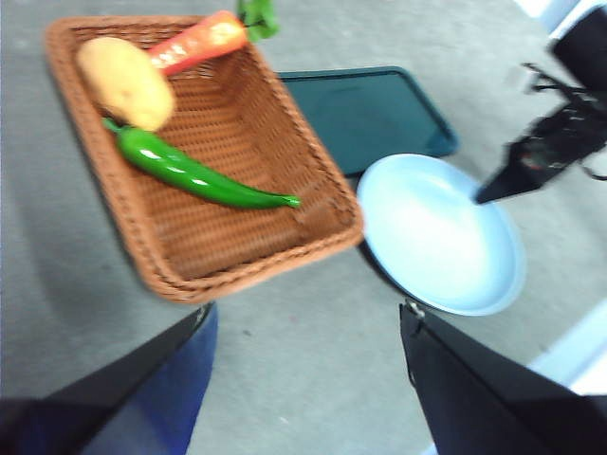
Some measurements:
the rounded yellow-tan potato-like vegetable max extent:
0.091 m
